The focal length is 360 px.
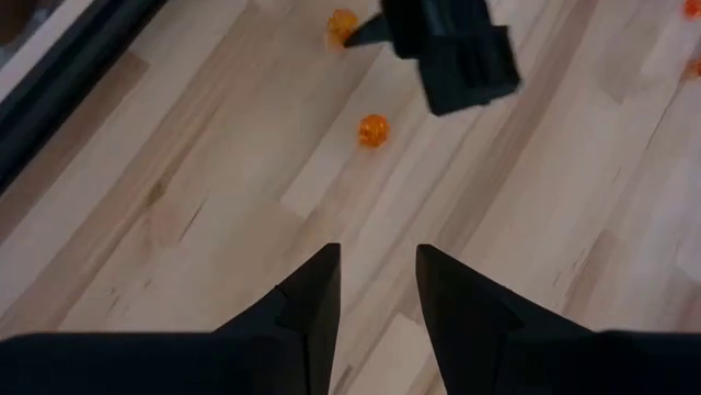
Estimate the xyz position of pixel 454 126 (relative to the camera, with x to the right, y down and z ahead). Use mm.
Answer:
(80, -59, 281)

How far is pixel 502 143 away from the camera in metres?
0.293

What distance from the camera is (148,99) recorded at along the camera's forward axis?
0.224m

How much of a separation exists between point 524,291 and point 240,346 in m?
0.312

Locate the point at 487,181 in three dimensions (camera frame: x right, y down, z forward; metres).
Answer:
(0.110, -0.016, 0.289)

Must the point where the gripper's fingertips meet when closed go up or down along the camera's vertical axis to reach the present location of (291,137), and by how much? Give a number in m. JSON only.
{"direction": "up", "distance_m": 0.063}

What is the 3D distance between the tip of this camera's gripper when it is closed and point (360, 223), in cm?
15.1

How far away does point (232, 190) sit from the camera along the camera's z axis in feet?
0.777

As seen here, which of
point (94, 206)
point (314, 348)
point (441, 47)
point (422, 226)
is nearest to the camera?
point (314, 348)

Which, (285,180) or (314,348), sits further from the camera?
(285,180)

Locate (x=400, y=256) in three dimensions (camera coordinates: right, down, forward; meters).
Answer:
(0.036, 0.041, 0.268)

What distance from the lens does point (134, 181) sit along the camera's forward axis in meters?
0.221

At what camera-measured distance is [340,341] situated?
0.837 ft

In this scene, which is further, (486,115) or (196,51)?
(486,115)

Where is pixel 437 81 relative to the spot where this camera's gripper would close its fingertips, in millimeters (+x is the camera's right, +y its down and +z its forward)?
(27, -72, 48)

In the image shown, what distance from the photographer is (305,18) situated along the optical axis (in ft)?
0.824

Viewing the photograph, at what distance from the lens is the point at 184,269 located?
0.228 metres

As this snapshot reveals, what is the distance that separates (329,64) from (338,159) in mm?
69

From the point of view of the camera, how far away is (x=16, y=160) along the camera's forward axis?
0.200 meters

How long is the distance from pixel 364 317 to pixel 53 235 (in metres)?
0.205

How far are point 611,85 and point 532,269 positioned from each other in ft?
0.619

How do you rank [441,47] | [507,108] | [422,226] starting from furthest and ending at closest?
[507,108] → [422,226] → [441,47]

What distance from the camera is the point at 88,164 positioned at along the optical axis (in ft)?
0.704

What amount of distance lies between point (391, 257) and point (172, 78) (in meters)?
0.193

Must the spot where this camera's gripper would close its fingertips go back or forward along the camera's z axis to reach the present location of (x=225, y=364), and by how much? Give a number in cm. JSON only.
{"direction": "back", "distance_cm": 7.5}

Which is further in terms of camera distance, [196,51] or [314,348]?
[196,51]

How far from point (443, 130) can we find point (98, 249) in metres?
0.251
